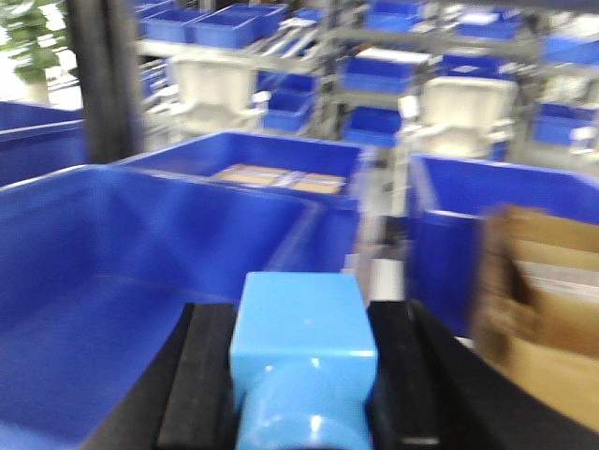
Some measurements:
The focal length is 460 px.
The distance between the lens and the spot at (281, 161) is 99 centimetres.
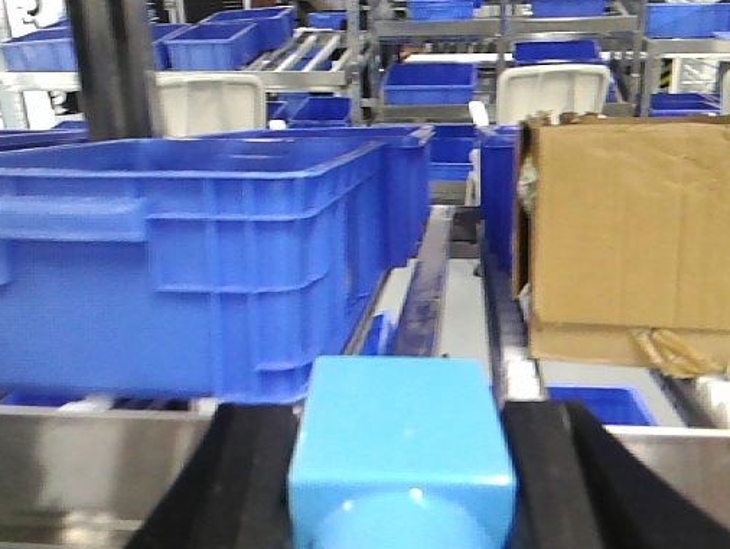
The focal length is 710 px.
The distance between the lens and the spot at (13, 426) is 44 centimetres.
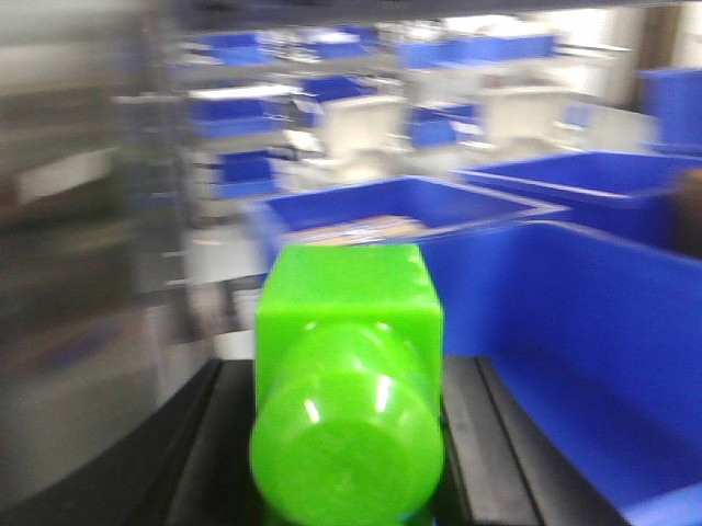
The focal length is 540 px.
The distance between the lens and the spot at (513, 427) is 9 centimetres.
